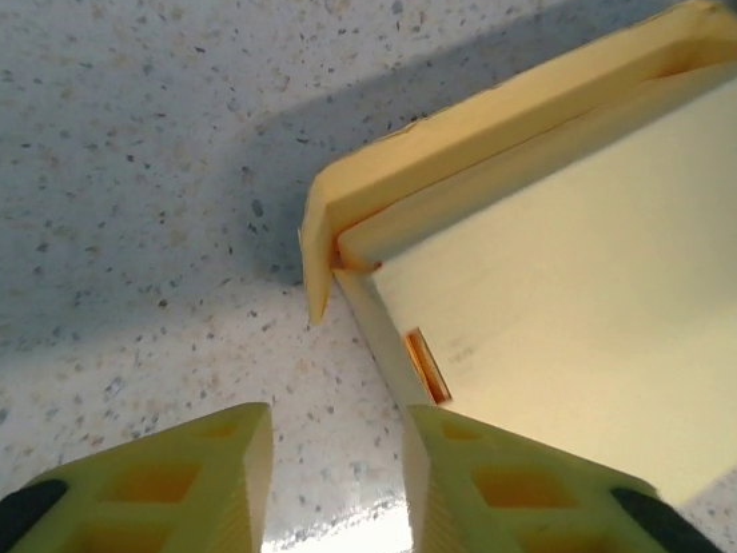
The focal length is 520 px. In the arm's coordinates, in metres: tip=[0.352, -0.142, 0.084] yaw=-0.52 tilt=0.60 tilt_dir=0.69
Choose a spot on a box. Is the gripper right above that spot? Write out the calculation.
Box: at (572, 267)
Going straight down, the gripper lands at: (284, 366)
Gap right in the image ≈ 0.072 m
Gap up in the image ≈ 0.031 m
Image right, in the arm's axes = (cos(yaw), sin(yaw)) = (cos(-0.52), sin(-0.52)) = (0.868, -0.497)
Image up, in the arm's axes = (-sin(yaw), cos(yaw)) = (0.497, 0.868)
Move = gap right · image right + gap up · image up = 0.072 · (0.868, -0.497) + 0.031 · (0.497, 0.868) = (0.078, -0.009) m
New position = tip + move = (0.352, -0.142) + (0.078, -0.009) = (0.430, -0.151) m
Length of the move = √(0.078² + (-0.009)²) = 0.079 m
Lined up (within 0.02 m)? 0.079 ≥ 0.02, so no
